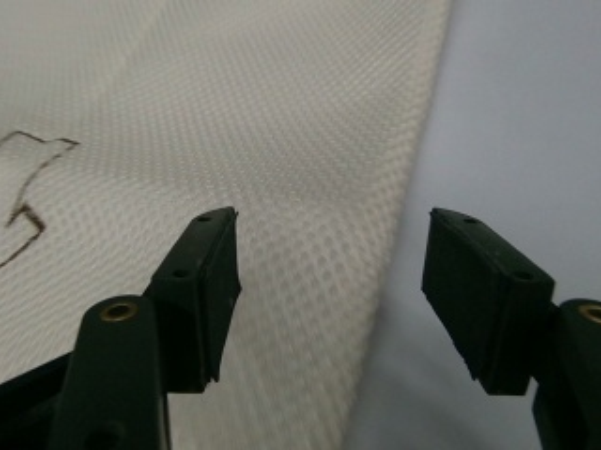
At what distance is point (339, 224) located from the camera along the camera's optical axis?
12.1 cm

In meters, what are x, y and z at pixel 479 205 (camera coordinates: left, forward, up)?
(-0.058, 0.131, 0.006)

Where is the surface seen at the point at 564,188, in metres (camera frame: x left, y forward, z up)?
(-0.084, 0.130, 0.012)

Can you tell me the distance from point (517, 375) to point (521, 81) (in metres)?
0.121

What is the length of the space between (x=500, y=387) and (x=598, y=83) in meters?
0.131

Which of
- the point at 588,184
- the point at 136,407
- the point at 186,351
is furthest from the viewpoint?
the point at 588,184

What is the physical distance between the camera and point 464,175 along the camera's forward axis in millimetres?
137

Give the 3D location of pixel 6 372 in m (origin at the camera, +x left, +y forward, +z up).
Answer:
(0.088, 0.120, -0.044)

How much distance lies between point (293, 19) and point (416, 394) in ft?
0.567

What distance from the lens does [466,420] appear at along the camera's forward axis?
0.349 ft

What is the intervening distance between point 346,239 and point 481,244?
41 millimetres

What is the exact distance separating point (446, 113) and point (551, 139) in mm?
36

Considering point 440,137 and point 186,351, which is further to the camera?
point 440,137

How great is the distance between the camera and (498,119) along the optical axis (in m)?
0.147

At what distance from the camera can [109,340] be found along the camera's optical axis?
61mm

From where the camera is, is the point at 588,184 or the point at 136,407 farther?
the point at 588,184

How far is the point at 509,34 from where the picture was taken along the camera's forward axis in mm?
166

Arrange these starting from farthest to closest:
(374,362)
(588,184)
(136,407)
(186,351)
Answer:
(588,184)
(374,362)
(186,351)
(136,407)

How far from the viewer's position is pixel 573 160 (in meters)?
0.135

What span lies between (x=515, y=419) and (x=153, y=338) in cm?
8.1

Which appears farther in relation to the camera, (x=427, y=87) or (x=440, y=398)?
(x=427, y=87)

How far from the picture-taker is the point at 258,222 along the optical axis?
13.0cm

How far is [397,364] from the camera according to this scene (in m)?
0.113
